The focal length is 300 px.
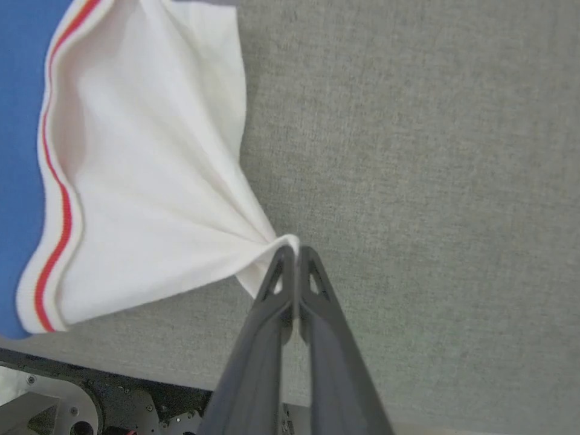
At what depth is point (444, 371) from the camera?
126 millimetres

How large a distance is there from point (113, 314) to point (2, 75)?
11.0cm

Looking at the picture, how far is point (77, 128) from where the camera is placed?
11.6 centimetres

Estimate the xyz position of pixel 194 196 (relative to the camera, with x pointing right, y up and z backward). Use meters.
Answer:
(-0.036, 0.008, -0.113)

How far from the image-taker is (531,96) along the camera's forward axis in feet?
0.403

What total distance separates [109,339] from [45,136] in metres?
0.089

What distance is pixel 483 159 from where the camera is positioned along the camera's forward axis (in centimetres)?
12.3

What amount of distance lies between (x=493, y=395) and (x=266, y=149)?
0.148 m

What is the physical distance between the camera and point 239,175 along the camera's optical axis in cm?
11.1

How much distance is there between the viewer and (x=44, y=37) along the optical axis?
11.5 cm

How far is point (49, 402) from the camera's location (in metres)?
0.251

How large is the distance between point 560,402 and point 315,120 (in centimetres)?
17.3

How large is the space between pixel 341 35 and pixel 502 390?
0.171 meters

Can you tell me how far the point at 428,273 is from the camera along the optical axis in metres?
0.126

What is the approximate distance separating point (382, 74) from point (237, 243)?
0.091 metres

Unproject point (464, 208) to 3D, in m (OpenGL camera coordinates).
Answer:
(0.074, 0.004, -0.124)

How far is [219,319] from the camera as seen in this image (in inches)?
5.06

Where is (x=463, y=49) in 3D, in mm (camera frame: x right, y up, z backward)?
(73, 71, -122)
